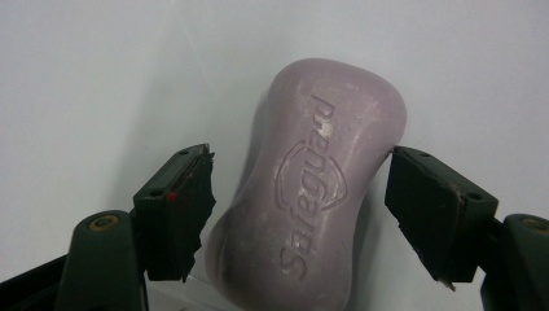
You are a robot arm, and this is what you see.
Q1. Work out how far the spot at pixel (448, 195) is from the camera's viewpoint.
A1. Roughly 68 millimeters.

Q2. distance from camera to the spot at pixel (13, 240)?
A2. Roughly 132 millimeters.

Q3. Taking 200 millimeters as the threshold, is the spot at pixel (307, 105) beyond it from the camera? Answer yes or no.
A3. No.

